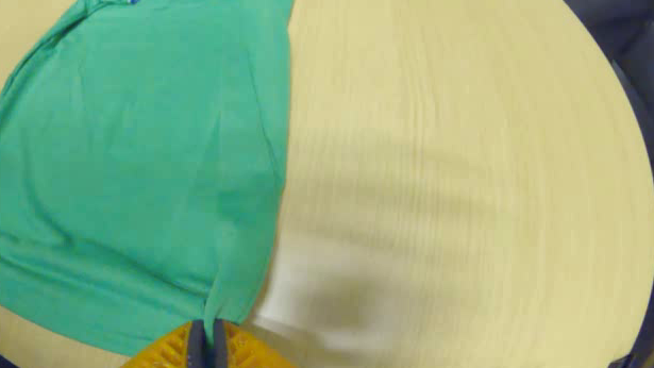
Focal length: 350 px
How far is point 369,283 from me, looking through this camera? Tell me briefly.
That's 17.6 centimeters.
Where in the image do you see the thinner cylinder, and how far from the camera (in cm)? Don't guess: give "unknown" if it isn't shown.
unknown
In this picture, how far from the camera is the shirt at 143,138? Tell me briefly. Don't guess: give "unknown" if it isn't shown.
Depth: 20.2 centimeters.
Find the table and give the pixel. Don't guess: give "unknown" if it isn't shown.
462,159
